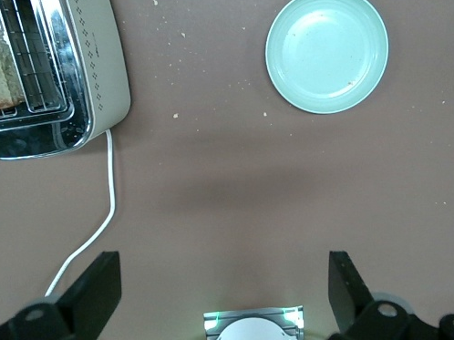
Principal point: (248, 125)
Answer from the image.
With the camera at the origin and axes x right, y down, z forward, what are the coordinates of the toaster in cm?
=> (-22.1, -13.1, 38.2)
